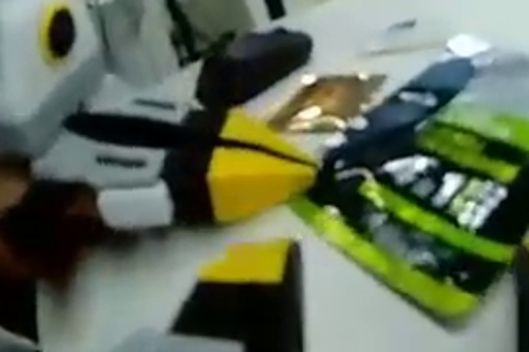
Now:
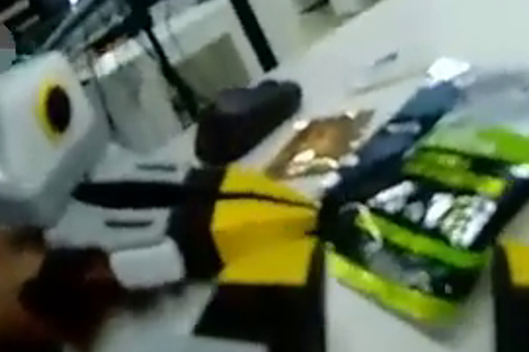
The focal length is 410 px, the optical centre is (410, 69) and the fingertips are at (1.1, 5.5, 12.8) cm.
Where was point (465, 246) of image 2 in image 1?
[473, 229]
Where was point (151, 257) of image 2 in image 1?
[140, 198]
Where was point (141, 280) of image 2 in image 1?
[127, 221]
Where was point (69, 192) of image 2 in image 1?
[61, 122]
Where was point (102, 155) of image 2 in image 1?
[99, 85]
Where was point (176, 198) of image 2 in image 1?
[173, 140]
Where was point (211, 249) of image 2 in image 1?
[205, 198]
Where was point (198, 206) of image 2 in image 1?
[195, 151]
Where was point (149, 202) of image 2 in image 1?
[144, 141]
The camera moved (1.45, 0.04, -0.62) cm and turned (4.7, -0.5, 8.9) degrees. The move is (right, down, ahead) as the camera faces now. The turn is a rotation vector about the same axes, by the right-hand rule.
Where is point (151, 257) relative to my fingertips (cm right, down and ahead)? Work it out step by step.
Same point in image 1: (140, 198)
Lens distortion: too large to triangulate
Depth ≈ 14.1 cm
Right of the camera ≈ -11.5 cm
Down from the camera ≈ 8.3 cm
Offset = (right, down, depth) - fingertips = (-11.5, 8.3, 14.1) - (1.1, 5.5, 12.8) = (-12.6, 2.8, 1.3) cm
Would the fingertips close on that exact spot? no
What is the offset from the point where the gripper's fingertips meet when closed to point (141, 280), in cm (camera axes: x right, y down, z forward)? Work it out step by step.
Same point in image 1: (127, 221)
Lens distortion: too large to triangulate
Depth ≈ 13.7 cm
Right of the camera ≈ -12.2 cm
Down from the camera ≈ 9.5 cm
Offset = (right, down, depth) - fingertips = (-12.2, 9.5, 13.7) - (1.1, 5.5, 12.8) = (-13.3, 4.0, 0.9) cm
Would the fingertips close on that exact spot? no
